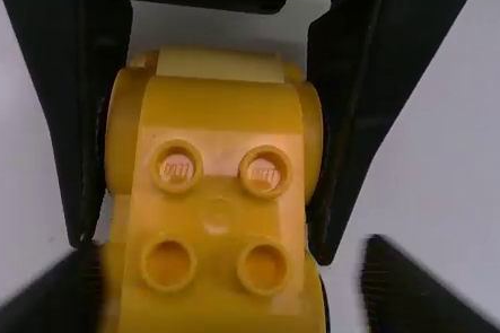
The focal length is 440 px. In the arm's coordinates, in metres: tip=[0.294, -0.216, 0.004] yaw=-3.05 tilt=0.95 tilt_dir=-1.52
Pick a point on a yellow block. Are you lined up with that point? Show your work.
Yellow block: at (213, 154)
Spot straight below the gripper: (234, 262)
Offset right in the picture ≈ -0.005 m
Offset up in the picture ≈ 0.016 m
Picture right, in the arm's axes = (cos(yaw), sin(yaw)) = (cos(-3.05), sin(-3.05)) = (-0.996, -0.091)
Picture up, in the arm's axes = (-sin(yaw), cos(yaw)) = (0.091, -0.996)
Move = offset right · picture right + offset up · picture up = -0.005 · (-0.996, -0.091) + 0.016 · (0.091, -0.996) = (0.006, -0.015) m
New position = tip + move = (0.294, -0.216) + (0.006, -0.015) = (0.300, -0.231) m
Distance to move = √(0.006² + (-0.015)²) = 0.016 m
Lined up (within 0.02 m)? 0.016 < 0.02, so yes
